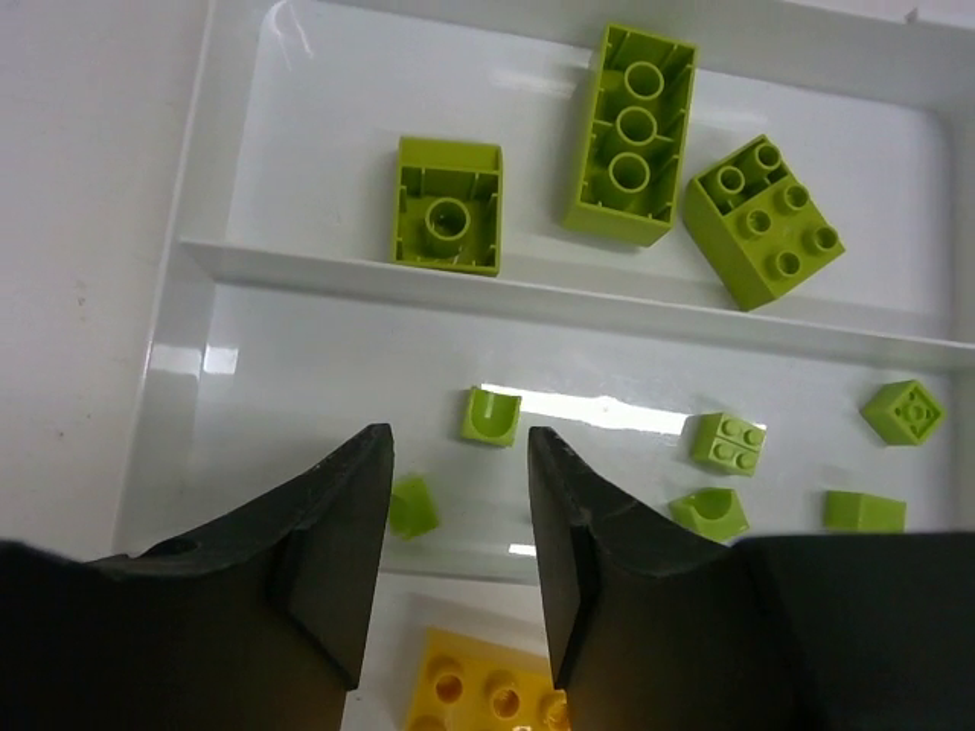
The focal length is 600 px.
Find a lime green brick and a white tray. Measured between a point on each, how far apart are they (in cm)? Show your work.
Lime green brick: at (637, 105), depth ~ 19.0 cm
White tray: at (620, 341), depth ~ 19.9 cm
Offset in the image plane ~ 7.5 cm
Depth offset = 19.9 - 19.0 = 0.9 cm
Distance = sqrt(offset in the image plane**2 + depth offset**2) = sqrt(7.5**2 + 0.9**2) = 7.6 cm
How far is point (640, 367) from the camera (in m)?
0.199
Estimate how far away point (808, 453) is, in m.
0.203
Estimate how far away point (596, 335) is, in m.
0.198
